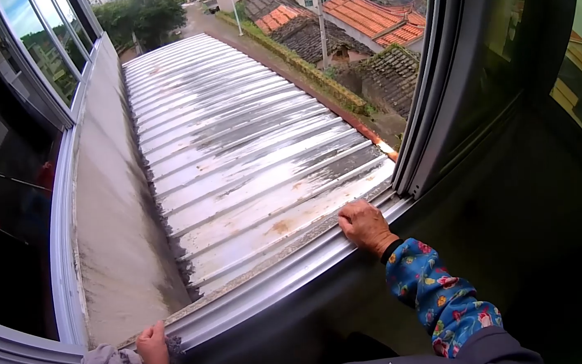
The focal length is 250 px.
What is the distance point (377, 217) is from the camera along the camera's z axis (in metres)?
0.465

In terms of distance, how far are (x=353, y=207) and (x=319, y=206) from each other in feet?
4.831

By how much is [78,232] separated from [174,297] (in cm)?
67.5

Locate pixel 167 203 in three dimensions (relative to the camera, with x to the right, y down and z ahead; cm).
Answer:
(-99.5, 15.8, 187.5)

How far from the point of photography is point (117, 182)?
1216mm

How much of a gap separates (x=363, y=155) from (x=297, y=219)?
905 mm

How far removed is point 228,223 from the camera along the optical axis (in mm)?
1845

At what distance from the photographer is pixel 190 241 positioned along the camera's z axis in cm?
169.1

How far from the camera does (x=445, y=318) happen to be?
0.270m

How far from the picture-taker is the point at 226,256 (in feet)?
5.289

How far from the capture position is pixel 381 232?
44.1cm

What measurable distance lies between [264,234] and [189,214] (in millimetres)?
611

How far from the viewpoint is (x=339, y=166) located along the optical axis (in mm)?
2192

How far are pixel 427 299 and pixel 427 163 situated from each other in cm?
25.9

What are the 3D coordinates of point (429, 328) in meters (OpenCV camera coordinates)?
(0.221, 0.219, 0.304)

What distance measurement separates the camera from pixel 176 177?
204.0cm

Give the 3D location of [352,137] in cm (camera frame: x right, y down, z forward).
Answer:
(58.9, -42.1, 234.8)
